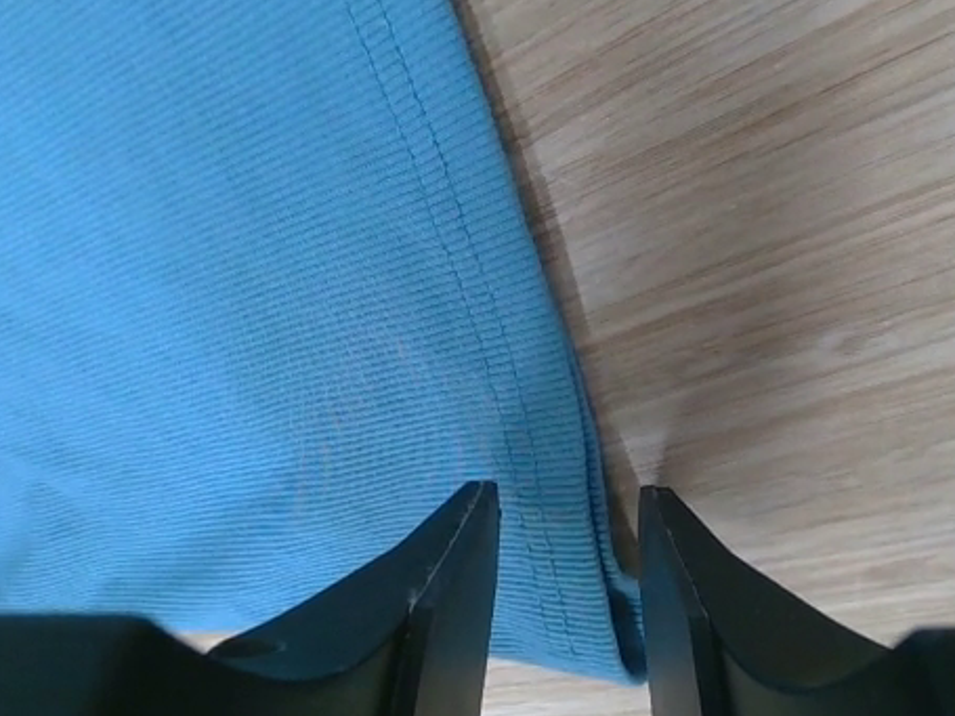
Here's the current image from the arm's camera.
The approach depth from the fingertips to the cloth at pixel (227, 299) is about 0.04 m.
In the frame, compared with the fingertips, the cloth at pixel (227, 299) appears higher.
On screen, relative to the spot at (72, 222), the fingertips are lower.
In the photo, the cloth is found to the left of the gripper.
